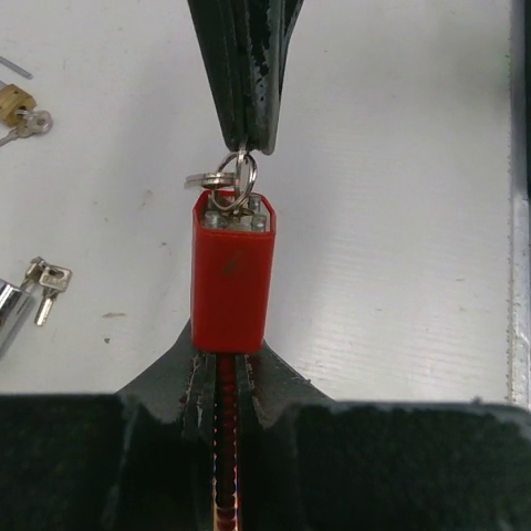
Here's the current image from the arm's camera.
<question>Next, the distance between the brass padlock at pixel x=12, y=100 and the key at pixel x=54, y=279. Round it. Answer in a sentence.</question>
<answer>The estimated distance from the key at pixel x=54, y=279 to the brass padlock at pixel x=12, y=100 is 16 centimeters.</answer>
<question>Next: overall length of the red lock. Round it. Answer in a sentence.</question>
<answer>From one end to the other, the red lock is roughly 3 centimeters.</answer>
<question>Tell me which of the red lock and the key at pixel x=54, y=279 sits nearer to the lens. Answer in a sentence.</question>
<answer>Of the red lock and the key at pixel x=54, y=279, the one in front from the camera's view is the red lock.</answer>
